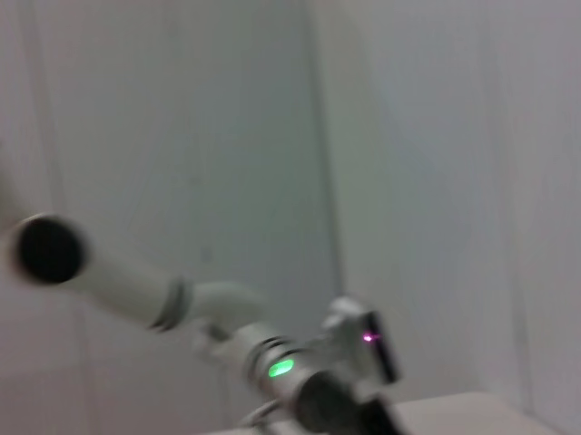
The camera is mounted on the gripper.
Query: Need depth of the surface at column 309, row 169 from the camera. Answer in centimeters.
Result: It's about 153.5 cm away.
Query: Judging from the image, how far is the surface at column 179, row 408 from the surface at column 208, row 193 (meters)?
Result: Approximately 0.620 m.
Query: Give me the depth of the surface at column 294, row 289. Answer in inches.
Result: I'd say 61.6 in.
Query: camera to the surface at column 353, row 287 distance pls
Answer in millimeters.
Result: 1477 mm, roughly.
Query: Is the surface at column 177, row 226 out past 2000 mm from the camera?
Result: no
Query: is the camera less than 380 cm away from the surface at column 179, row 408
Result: yes
